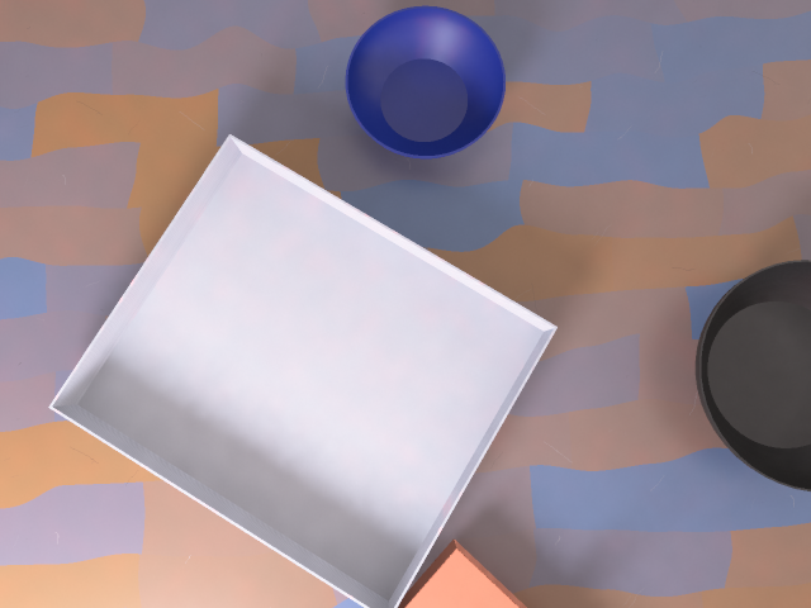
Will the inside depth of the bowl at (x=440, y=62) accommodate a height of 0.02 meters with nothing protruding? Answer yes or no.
Yes.

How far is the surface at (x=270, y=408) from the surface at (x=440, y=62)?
0.32 meters.

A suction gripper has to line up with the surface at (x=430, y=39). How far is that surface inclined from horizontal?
48°.

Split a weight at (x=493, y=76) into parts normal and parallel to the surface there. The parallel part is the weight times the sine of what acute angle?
59°.

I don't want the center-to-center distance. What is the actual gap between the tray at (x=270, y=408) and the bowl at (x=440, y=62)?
0.05 meters.

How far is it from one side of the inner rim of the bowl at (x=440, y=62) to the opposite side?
0.12 meters.

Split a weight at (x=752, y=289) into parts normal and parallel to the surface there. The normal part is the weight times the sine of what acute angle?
37°.

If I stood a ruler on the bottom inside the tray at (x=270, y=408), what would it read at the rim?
0.03 meters.

